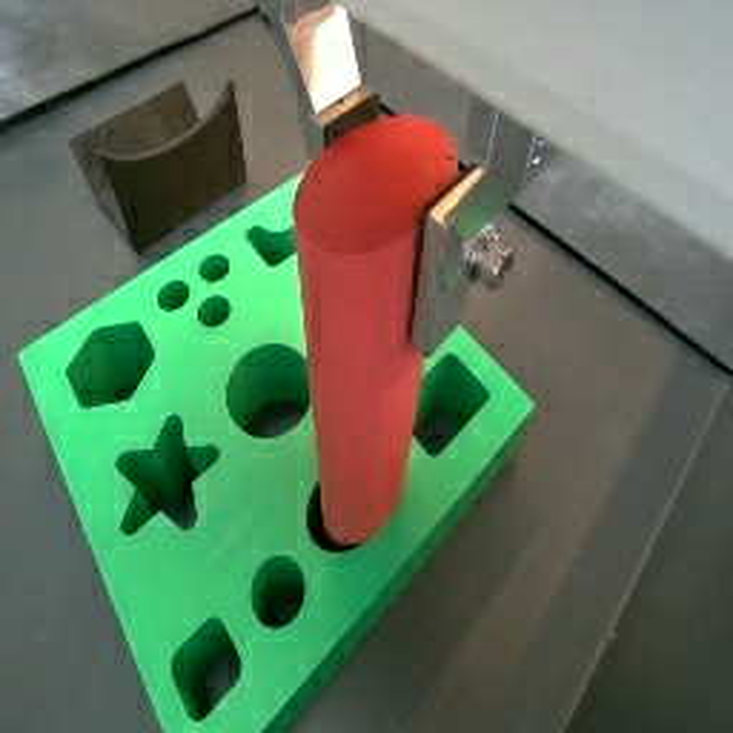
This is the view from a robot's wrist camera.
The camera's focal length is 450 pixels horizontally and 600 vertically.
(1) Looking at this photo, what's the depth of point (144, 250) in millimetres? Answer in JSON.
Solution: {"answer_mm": 395}
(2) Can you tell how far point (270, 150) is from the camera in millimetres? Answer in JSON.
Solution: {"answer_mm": 466}
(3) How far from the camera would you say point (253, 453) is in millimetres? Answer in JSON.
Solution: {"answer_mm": 252}
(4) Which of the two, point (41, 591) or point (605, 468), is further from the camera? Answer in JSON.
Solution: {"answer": "point (605, 468)"}
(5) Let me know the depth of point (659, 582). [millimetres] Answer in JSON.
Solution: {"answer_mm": 255}
